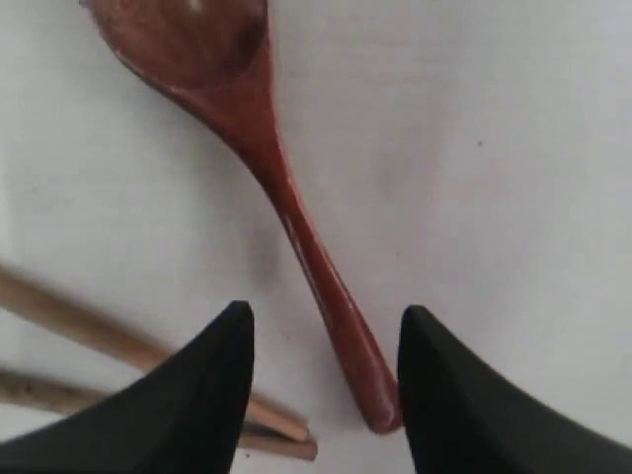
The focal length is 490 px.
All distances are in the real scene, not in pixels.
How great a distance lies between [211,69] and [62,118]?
0.121ft

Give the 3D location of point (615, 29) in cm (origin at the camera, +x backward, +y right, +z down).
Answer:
(-14.4, 8.8, -5.5)

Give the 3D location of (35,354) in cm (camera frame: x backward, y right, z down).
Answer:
(-12.9, -7.3, 3.6)

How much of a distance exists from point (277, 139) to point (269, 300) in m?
0.050

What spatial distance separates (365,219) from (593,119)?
0.259ft

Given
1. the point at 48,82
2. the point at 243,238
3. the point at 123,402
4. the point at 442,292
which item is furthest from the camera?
the point at 442,292

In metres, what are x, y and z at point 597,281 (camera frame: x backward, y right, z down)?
(-0.181, 0.104, 0.024)

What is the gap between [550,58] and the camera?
0.463 ft

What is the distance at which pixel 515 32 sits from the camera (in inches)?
5.32

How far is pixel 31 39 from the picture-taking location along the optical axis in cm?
10.4

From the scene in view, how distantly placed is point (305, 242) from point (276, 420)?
2.60 inches

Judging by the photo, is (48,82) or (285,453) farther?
(285,453)

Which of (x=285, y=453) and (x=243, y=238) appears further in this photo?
(x=285, y=453)

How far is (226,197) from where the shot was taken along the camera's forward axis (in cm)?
12.8

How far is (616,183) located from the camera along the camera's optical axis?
165 millimetres

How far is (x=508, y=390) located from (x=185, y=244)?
0.085 metres

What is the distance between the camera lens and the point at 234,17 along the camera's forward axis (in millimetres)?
103

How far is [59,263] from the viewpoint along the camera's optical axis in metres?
0.122

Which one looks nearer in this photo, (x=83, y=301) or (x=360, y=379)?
(x=83, y=301)

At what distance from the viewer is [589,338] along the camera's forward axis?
0.627 feet

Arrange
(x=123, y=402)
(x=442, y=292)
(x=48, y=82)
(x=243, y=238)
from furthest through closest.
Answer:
(x=442, y=292) → (x=243, y=238) → (x=48, y=82) → (x=123, y=402)

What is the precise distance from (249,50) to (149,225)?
0.051 metres

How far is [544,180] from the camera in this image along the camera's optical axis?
15.6 cm
